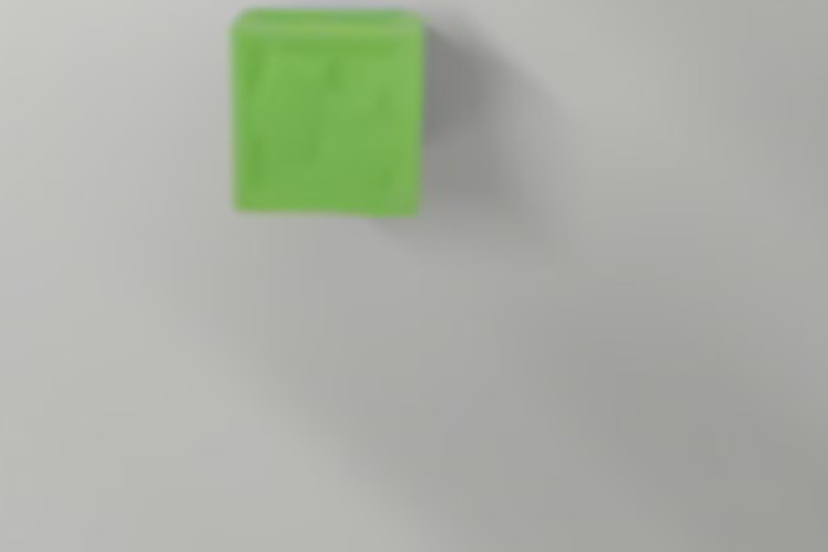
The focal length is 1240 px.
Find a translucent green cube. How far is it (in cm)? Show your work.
Pixel: (326, 80)
Endpoints: (235, 110), (422, 115)
Apparent size = sqrt((422 - 235)^2 + (115 - 110)^2) = 187 px
Real size: about 5.4 cm
Depth = focal length * real size / apparent size = 1240 * 5.4 / 187 = 35.8 cm
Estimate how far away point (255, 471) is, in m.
0.498
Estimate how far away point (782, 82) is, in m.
0.458
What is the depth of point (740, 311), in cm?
48.1
